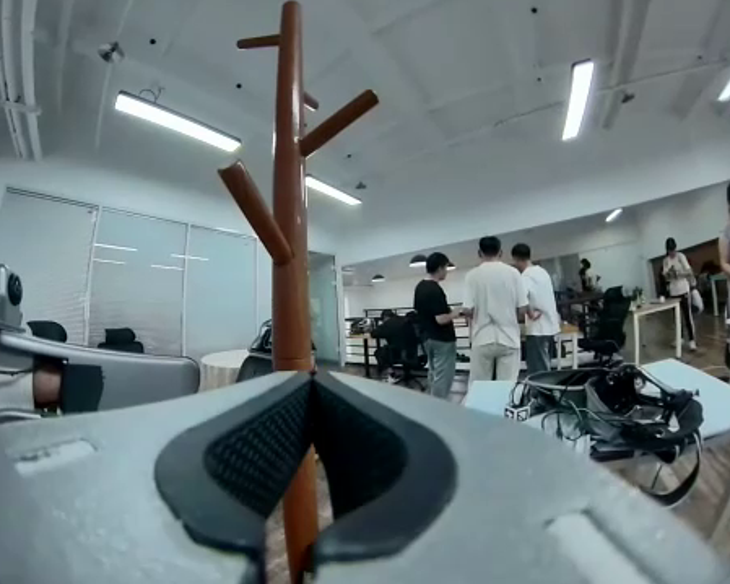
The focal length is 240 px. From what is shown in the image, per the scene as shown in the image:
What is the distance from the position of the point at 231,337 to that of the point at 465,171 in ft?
14.588

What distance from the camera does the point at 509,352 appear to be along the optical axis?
1.887 meters

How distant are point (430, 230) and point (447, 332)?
239.4 cm

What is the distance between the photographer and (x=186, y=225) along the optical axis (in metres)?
2.484

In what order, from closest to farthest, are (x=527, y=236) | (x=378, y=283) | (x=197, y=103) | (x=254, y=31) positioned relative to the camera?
(x=254, y=31) < (x=197, y=103) < (x=527, y=236) < (x=378, y=283)

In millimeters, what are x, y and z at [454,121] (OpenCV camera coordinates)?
(1400, -2370, 3015)

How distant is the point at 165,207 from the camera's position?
7.338 ft

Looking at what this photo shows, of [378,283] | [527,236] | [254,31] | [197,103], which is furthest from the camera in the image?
[378,283]

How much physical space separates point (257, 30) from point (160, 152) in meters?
1.951

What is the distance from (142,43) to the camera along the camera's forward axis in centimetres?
94.7

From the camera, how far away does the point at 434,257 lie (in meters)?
2.514

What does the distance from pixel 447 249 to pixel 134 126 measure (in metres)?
4.970

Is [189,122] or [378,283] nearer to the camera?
[189,122]

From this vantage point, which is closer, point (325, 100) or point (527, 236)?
point (325, 100)

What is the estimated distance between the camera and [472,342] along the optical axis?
202.2 cm

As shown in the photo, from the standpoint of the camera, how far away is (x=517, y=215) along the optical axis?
353.9cm

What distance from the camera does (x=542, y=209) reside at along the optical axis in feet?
10.970

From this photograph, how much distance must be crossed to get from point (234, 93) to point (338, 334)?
4.691 m

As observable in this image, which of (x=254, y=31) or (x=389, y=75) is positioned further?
(x=389, y=75)

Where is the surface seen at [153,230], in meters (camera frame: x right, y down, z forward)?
(-2.438, -0.641, 2.136)

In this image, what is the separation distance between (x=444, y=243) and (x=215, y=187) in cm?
375.5

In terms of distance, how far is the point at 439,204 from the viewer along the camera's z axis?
13.523ft

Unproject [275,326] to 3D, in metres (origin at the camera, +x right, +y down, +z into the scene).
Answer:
(-0.069, 0.028, 0.185)
